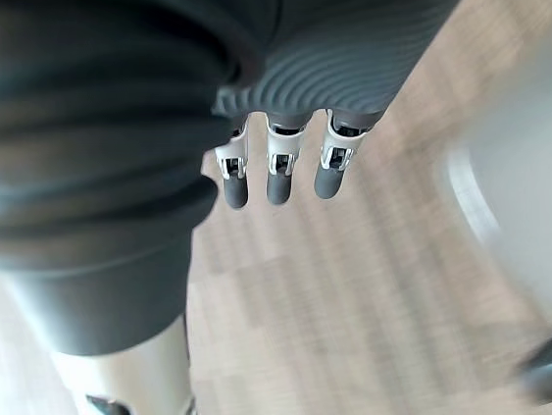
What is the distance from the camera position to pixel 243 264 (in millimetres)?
719

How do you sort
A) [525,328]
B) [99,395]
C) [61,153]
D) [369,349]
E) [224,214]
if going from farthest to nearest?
[224,214] → [369,349] → [525,328] → [99,395] → [61,153]

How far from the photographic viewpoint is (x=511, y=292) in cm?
49.3

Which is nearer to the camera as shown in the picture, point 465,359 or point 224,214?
point 465,359

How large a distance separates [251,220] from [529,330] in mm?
537

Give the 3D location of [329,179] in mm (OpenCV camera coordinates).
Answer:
(35, -18, 193)

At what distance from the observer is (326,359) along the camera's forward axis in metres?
0.63

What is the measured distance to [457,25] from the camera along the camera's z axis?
0.53m

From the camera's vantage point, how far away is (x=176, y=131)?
0.05m

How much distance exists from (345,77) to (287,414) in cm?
78.6

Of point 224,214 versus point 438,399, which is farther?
point 224,214

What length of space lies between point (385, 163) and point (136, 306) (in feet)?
1.88

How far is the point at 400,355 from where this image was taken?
1.863 feet

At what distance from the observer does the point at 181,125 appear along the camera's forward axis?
49 millimetres

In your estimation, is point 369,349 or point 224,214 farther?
point 224,214

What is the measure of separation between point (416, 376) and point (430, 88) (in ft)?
1.71

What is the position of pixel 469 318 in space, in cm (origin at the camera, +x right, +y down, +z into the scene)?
(33.0, 19.1, 51.9)

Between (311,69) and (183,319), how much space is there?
7.6cm

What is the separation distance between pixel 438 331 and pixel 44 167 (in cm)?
63.7

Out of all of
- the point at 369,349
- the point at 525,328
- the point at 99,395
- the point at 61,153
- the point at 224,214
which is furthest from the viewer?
the point at 224,214

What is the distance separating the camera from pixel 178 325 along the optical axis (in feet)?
0.25

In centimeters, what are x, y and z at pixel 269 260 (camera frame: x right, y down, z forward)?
(-1.5, 12.5, 68.8)

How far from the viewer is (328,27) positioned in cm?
6.1
